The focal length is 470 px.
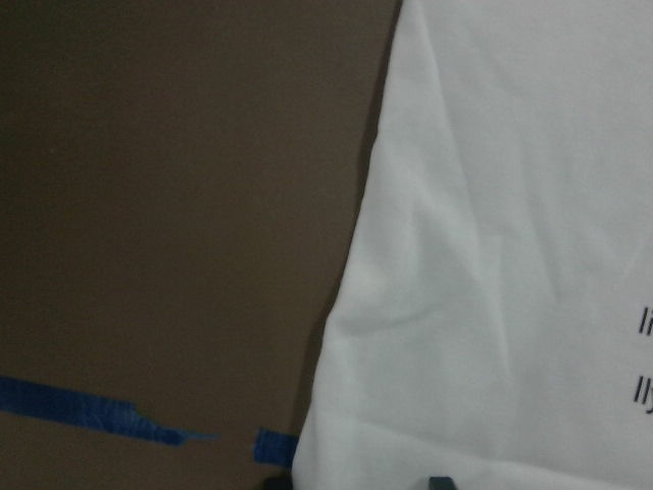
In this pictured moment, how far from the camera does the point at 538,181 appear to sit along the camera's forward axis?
15.1 cm

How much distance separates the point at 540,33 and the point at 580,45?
0.01m

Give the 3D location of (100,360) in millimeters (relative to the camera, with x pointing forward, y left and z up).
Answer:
(138, 66, -33)

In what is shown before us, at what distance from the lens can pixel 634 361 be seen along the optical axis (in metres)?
0.15

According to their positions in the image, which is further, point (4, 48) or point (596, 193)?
point (596, 193)

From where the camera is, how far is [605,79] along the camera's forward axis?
153 mm

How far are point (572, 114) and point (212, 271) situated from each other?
12.4 centimetres

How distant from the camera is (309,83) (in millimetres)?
143

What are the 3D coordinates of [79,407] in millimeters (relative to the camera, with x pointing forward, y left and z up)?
(137, 72, -46)

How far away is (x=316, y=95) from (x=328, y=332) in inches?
2.82

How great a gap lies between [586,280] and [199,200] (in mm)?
125

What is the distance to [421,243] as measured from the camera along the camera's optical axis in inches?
5.73

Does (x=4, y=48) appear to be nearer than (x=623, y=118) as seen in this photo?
Yes

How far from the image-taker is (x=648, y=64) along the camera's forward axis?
155 mm

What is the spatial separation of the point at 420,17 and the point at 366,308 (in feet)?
0.30

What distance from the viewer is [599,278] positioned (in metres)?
0.15

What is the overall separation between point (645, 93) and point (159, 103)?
0.15 metres

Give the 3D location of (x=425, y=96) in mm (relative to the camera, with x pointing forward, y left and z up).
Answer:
(146, -30, 47)

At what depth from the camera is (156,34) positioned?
0.452ft

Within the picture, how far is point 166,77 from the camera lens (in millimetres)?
139
